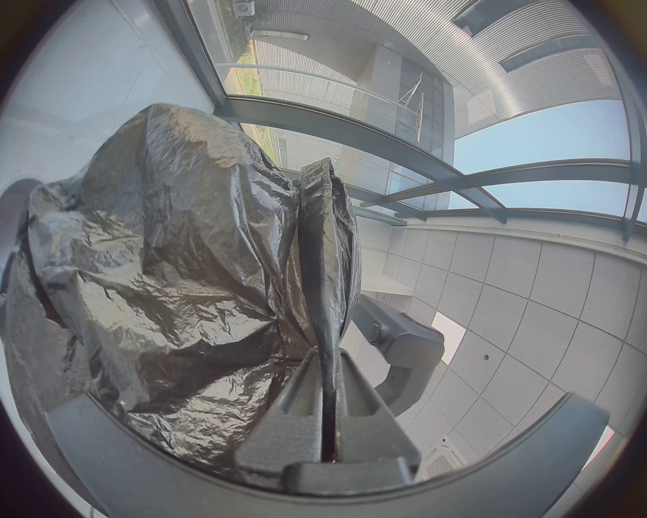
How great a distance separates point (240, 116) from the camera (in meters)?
0.809

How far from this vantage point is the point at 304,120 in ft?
2.857
